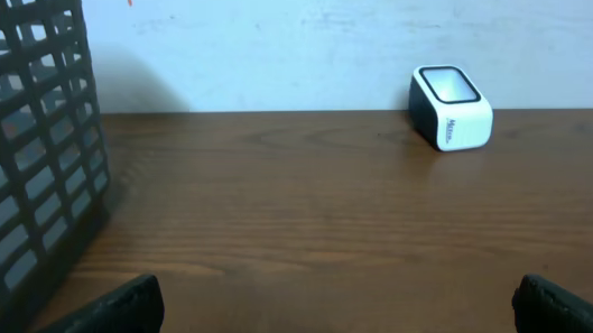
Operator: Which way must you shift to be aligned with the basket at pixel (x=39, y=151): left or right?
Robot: Left.
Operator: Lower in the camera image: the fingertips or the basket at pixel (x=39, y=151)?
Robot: The fingertips.
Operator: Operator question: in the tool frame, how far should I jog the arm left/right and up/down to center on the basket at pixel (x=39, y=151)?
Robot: Left: 20.2 cm, down: 2.6 cm.
